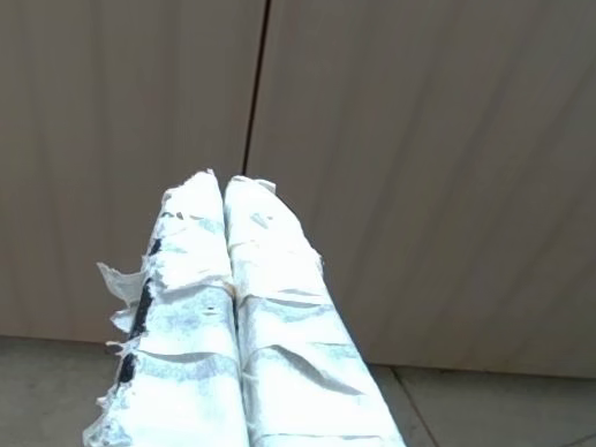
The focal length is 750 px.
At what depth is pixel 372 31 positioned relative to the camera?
18.33 inches

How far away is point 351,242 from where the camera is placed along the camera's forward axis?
0.64 meters

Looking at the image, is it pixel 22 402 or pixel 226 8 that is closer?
pixel 226 8

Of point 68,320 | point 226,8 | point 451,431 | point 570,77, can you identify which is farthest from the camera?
point 451,431

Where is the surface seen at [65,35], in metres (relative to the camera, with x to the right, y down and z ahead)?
(-0.145, -0.118, 0.453)

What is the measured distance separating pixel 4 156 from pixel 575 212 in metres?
0.43

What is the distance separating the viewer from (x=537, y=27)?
469mm

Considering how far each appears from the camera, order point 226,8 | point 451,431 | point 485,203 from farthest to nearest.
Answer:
point 451,431
point 485,203
point 226,8

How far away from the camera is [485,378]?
85.7 cm

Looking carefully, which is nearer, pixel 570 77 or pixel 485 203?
pixel 570 77

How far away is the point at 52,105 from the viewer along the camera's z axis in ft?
1.64

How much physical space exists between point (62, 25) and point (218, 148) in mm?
144

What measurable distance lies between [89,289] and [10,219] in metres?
0.12

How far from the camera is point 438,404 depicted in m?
0.83

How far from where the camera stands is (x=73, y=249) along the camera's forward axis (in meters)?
0.64

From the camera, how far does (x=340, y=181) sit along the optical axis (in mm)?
574

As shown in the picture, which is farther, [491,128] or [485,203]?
[485,203]

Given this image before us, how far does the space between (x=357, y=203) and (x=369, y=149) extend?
6.0 centimetres

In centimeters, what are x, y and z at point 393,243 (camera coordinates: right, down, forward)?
(7.5, 1.7, 64.0)

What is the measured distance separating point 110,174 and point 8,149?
0.08 meters

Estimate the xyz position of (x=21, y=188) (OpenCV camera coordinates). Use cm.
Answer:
(-22.0, -2.9, 57.1)

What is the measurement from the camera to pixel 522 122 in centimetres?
53.1

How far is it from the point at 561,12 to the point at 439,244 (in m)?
0.23
